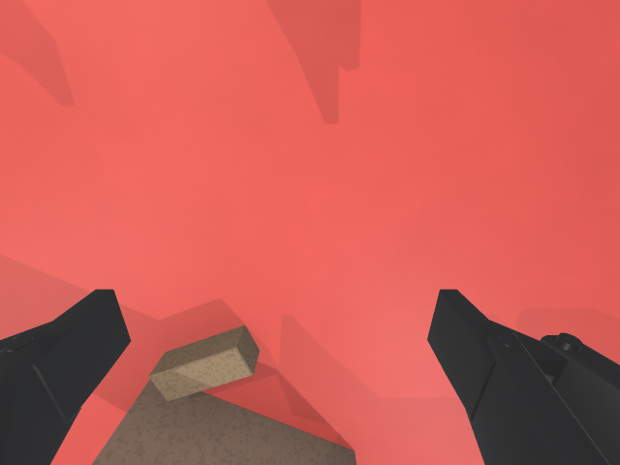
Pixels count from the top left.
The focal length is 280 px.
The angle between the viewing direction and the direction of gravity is 19 degrees.
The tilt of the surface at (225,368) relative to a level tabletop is 0 degrees.
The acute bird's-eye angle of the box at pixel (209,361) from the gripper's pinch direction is 23 degrees.
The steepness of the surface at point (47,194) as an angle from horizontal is 0 degrees.
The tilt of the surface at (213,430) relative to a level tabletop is 90 degrees.
